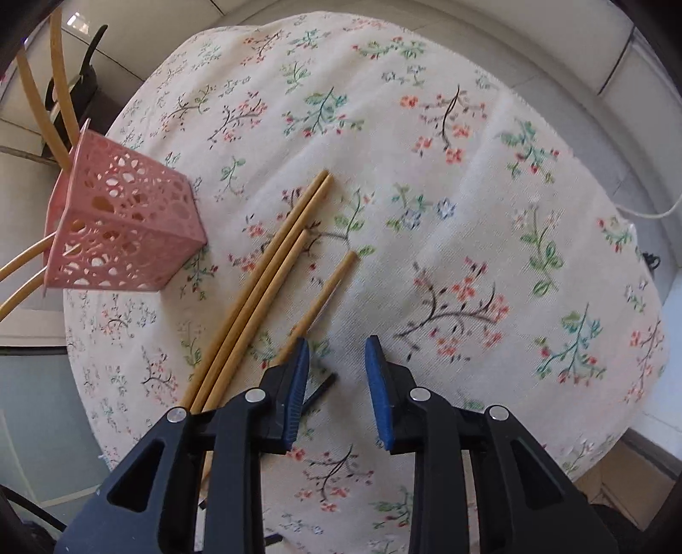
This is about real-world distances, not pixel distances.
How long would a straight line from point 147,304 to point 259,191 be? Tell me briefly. Estimated: 5.3 inches.
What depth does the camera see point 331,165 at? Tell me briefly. I'd estimate 5.3 inches.
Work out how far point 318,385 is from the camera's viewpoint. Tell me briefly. Looks like 5.0 inches.
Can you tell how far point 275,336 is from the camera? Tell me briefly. That's 5.4 inches.
